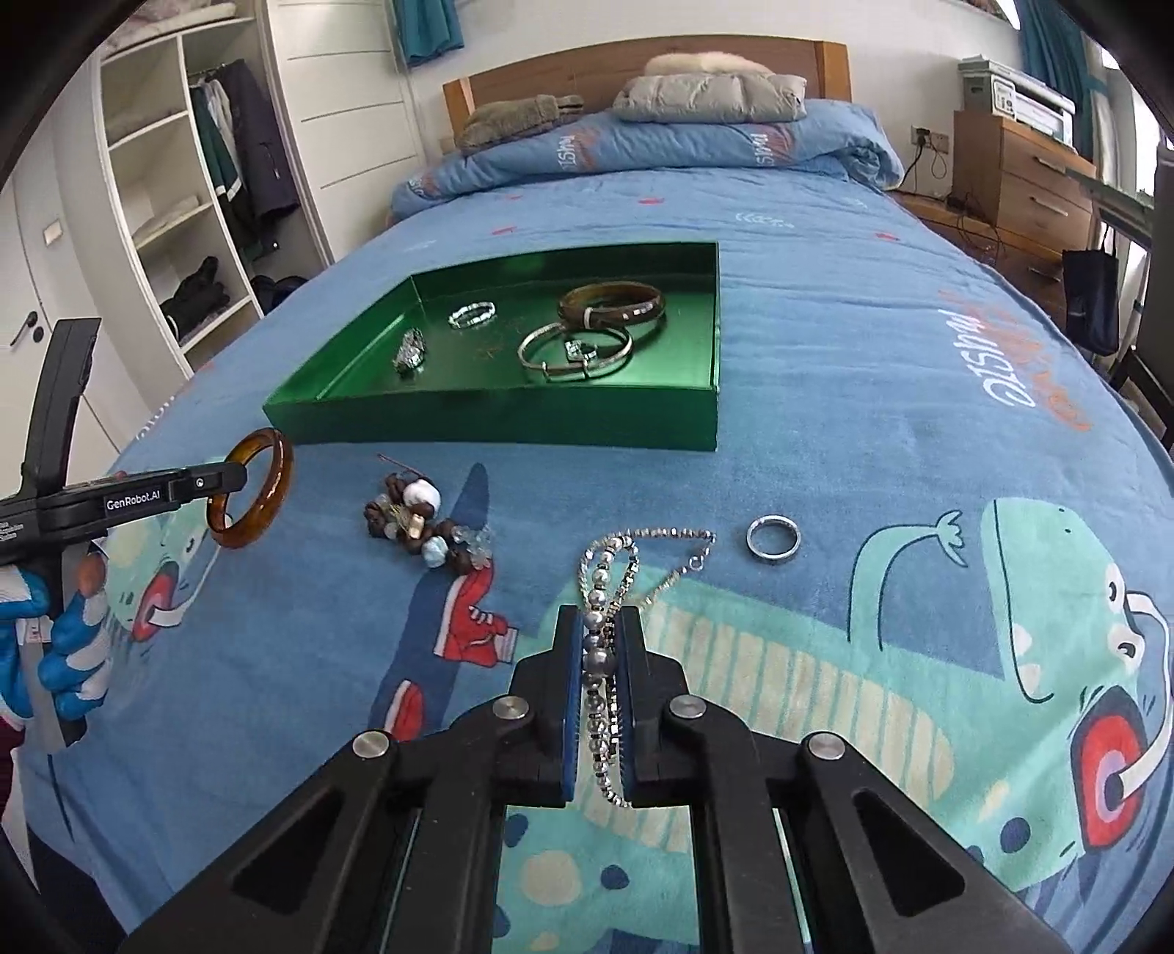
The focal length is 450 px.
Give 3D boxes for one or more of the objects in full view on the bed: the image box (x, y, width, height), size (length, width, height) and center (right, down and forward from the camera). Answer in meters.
- brown beaded bracelet: [363, 472, 126, 104]; [0.074, 0.030, 0.018]; [-0.071, 0.019, 0.189] m

